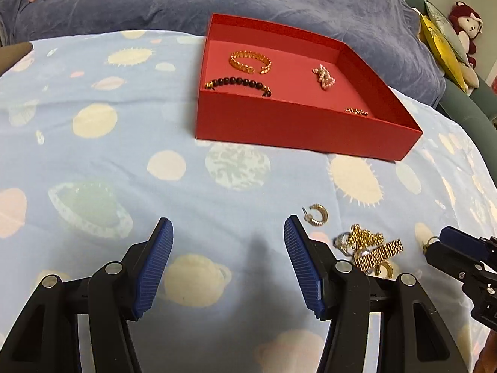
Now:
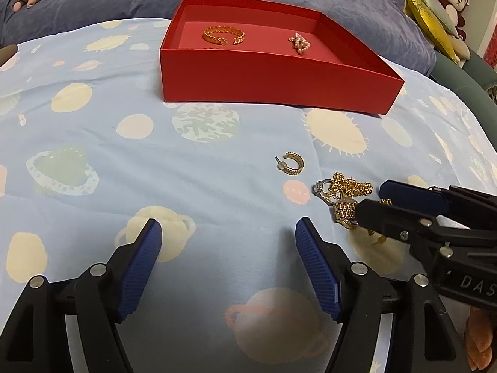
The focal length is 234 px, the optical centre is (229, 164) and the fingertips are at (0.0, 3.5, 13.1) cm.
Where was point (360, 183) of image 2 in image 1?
[373, 233]
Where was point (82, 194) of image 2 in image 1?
[114, 237]
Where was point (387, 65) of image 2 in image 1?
[406, 111]
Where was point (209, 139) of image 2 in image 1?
[241, 186]
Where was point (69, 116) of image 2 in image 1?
[93, 143]
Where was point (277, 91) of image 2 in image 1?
[305, 138]
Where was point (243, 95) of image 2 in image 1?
[273, 139]
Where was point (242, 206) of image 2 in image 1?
[273, 257]
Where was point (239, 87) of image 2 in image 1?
[272, 133]
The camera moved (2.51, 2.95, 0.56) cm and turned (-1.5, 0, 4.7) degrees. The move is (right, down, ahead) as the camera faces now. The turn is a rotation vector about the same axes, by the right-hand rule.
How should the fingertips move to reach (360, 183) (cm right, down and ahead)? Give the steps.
In image 1: (373, 233)
Lens distortion: too large to triangulate
Depth ≈ 16.0 cm
Right of the camera ≈ 10.1 cm
Down from the camera ≈ 1.5 cm
From the fingertips = (right, down, depth) − fingertips = (10.1, 1.5, 16.0) − (0.0, 3.5, 13.1) = (10.1, -2.0, 2.9) cm
Between the fingers? no
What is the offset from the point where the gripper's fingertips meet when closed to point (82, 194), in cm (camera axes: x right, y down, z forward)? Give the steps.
In image 1: (114, 237)
Lens distortion: too large to triangulate
Depth ≈ 12.6 cm
Right of the camera ≈ -9.4 cm
Down from the camera ≈ 1.9 cm
From the fingertips = (right, down, depth) − fingertips = (-9.4, 1.9, 12.6) − (0.0, 3.5, 13.1) = (-9.4, -1.6, -0.5) cm
Between the fingers? no
